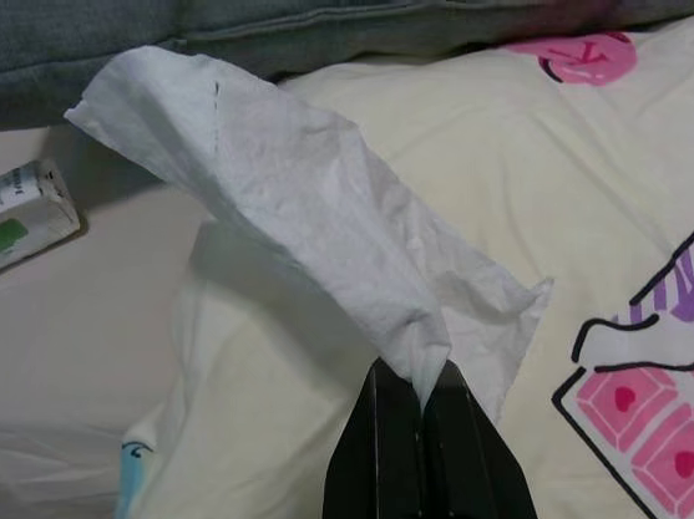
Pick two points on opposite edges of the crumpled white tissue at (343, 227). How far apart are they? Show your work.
Real size ≈ 11.1 cm
Opposite edges: (125, 53), (517, 365)
Size in pixels = √((517 - 125)² + (365 - 53)²) = 501 px
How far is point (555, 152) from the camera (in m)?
0.21
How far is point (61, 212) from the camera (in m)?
0.25
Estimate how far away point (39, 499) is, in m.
0.26
